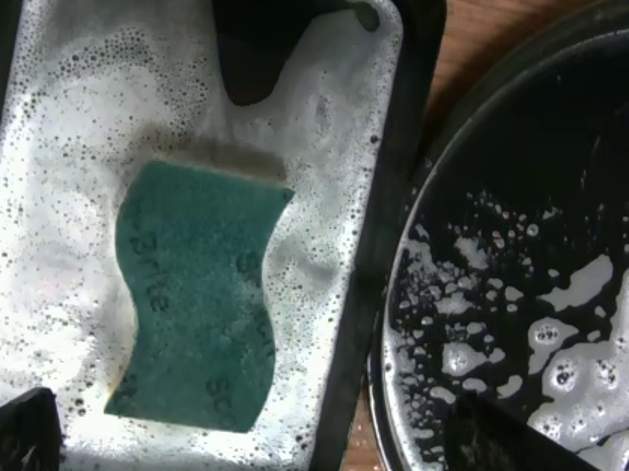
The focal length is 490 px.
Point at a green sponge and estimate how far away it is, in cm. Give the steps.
Position in the image: (197, 218)
Edges: (181, 424), (208, 171)
Apparent span = sqrt((208 - 181)^2 + (424 - 171)^2) = 254 px
Physical span: about 11.3 cm
Depth = focal length * physical span / apparent span = 490 * 11.3 / 254 = 21.8 cm
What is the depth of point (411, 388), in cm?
26.3
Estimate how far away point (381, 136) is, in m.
0.241
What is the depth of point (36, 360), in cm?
22.9
